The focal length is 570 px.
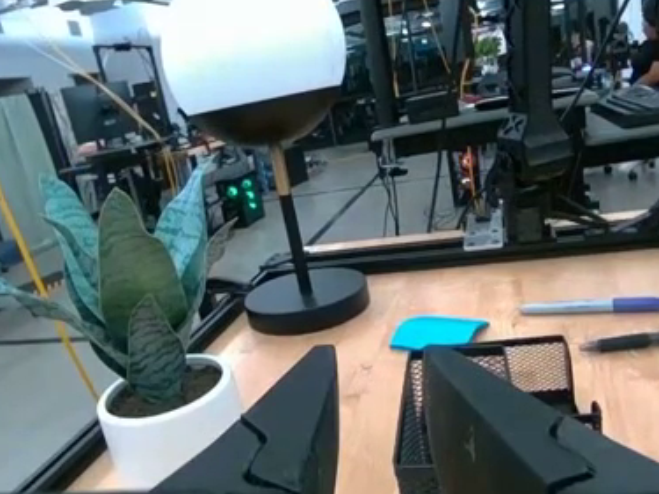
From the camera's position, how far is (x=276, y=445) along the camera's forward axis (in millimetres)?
65

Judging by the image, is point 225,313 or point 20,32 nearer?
point 225,313

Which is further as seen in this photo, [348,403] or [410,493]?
[348,403]

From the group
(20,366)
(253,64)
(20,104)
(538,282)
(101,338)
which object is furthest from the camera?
(20,104)

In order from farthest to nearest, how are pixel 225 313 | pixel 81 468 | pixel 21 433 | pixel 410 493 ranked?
pixel 21 433 → pixel 225 313 → pixel 81 468 → pixel 410 493

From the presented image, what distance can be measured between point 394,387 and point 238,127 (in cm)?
30.1

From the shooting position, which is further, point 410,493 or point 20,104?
point 20,104

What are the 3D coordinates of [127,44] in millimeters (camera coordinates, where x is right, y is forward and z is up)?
(-1871, 5272, 1865)

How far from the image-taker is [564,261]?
2.290 ft

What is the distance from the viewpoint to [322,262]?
0.844 metres

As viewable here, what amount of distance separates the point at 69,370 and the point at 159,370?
282.1 cm

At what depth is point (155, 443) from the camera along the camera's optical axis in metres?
0.365

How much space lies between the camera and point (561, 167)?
0.708 m

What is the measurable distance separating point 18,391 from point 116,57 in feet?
11.952

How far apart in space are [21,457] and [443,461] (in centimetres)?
245.0

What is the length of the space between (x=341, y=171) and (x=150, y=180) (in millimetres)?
1726

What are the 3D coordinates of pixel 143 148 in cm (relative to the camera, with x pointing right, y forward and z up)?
(-157.2, 479.7, 82.7)

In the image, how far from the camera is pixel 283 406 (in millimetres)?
77

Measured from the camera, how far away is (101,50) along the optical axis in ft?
17.152

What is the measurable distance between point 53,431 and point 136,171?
3126mm

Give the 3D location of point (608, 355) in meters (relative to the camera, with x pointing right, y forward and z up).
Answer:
(0.232, 0.471, -0.091)

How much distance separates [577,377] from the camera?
449mm

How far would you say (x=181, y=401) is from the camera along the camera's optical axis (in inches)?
15.51
